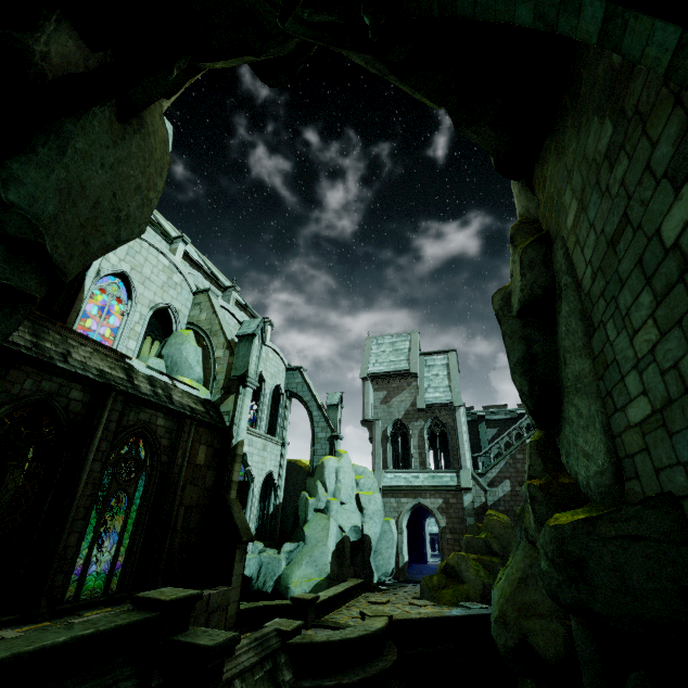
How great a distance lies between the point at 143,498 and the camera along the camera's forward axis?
11.4 m

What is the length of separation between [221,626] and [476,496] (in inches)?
791

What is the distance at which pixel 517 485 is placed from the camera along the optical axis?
26021 mm

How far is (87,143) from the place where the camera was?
7.12 meters

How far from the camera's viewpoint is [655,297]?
212 inches

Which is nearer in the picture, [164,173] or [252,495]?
[164,173]

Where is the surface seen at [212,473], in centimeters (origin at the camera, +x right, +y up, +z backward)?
(-547, -537, -1440)

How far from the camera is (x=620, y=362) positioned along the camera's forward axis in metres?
6.86

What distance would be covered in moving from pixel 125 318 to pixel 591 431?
18.1 meters

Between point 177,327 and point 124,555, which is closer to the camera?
point 124,555

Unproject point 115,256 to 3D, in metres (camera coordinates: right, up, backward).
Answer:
(-10.37, 3.97, -15.81)

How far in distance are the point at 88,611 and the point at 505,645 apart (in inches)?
485

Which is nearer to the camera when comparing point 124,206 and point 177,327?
point 124,206

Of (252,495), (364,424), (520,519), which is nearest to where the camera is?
(520,519)

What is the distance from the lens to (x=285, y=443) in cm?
2726

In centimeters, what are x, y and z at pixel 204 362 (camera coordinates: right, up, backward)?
(-731, -99, -1822)

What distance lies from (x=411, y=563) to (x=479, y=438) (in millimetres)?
14224

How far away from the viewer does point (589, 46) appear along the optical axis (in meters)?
6.47

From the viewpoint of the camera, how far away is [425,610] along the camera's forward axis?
53.9 ft

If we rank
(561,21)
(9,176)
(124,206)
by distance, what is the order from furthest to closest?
(124,206), (9,176), (561,21)

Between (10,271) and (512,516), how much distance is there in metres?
29.8

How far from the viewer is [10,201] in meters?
5.90

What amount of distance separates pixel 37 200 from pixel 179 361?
11.7 m
